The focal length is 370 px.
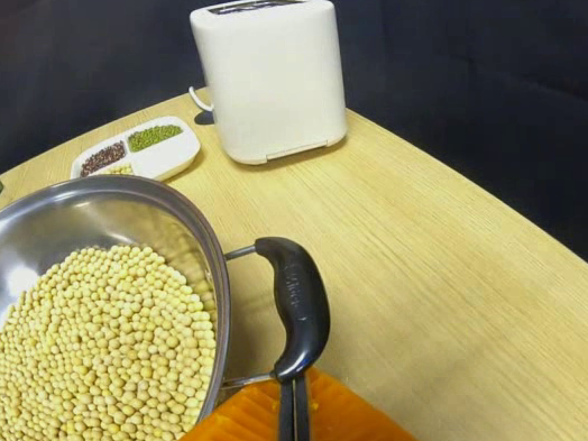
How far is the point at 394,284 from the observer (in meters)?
0.196

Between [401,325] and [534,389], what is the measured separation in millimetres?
84

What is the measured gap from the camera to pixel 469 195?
0.785 feet

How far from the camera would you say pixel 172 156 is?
0.337 m

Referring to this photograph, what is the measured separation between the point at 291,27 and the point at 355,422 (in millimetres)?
266

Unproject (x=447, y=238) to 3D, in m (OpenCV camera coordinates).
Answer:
(0.098, 0.013, 0.214)

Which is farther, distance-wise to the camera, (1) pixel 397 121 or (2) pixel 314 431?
(1) pixel 397 121

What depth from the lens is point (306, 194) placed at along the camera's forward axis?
0.900 ft

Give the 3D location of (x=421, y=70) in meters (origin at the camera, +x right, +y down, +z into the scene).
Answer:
(0.235, -0.312, 0.577)

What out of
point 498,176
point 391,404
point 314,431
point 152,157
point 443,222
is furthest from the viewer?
point 498,176

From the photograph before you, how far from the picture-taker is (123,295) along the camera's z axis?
0.212 meters

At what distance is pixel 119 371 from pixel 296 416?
0.416ft

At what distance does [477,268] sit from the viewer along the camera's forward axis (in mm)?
191

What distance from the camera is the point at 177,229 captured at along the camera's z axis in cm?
21.0

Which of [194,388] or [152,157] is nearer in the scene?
[194,388]

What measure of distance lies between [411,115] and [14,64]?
2.446ft

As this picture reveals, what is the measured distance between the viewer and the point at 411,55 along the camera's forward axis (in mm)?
574

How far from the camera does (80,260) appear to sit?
0.241 m

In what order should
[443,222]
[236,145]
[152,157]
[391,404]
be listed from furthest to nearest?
[152,157] > [236,145] > [443,222] > [391,404]

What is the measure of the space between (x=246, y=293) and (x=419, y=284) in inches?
4.01

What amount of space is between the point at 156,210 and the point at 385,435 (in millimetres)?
194

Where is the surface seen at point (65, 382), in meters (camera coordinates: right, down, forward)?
(-0.138, 0.113, 0.165)

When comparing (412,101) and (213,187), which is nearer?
(213,187)
